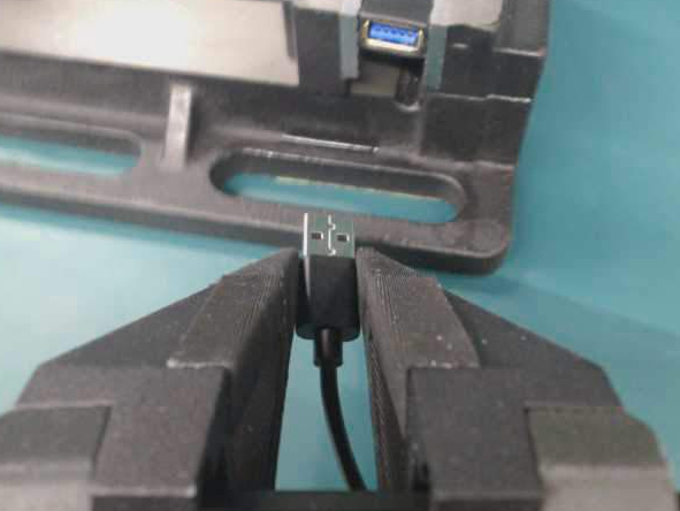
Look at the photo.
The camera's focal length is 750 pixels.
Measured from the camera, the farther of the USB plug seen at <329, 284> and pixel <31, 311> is pixel <31, 311>.
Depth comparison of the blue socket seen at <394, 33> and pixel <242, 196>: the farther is pixel <242, 196>.
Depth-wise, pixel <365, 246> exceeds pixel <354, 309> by 1.9 inches.
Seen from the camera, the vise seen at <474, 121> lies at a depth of 8.4 inches.
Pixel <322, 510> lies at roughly 2.9 inches from the camera.
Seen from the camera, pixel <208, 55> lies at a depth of 8.8 inches.
